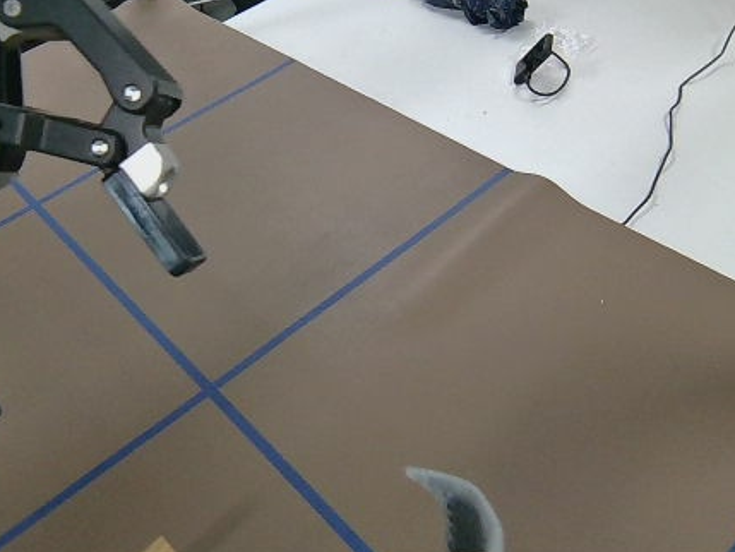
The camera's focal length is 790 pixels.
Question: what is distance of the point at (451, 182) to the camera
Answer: 87.4 centimetres

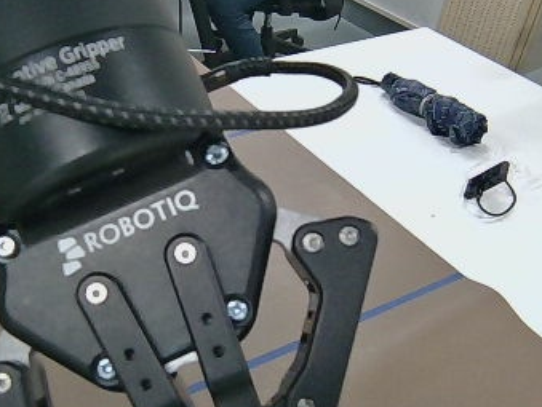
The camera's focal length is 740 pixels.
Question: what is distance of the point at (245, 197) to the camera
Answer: 20.7 centimetres

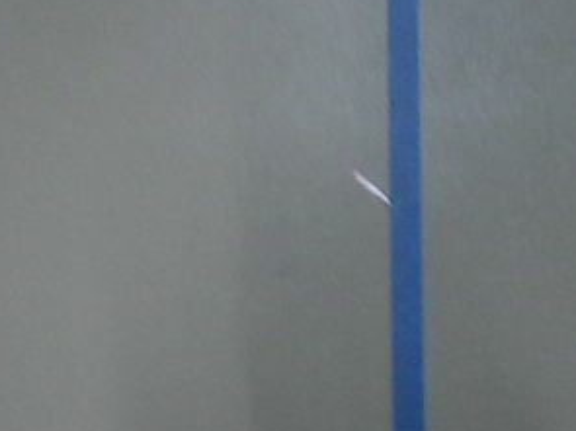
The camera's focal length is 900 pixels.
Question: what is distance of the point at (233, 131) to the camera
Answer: 31.4 centimetres

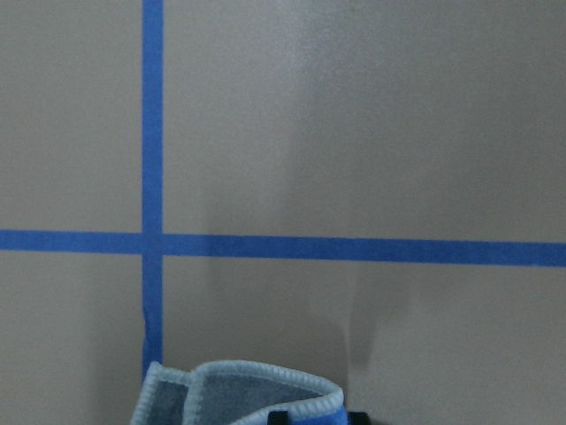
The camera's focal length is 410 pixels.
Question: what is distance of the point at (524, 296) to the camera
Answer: 17.3 centimetres

